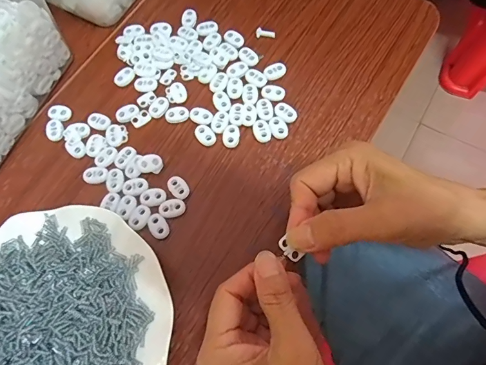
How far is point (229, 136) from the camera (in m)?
0.340
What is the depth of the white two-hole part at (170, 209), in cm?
32.3
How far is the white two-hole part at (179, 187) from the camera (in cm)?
32.8
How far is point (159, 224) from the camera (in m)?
0.316
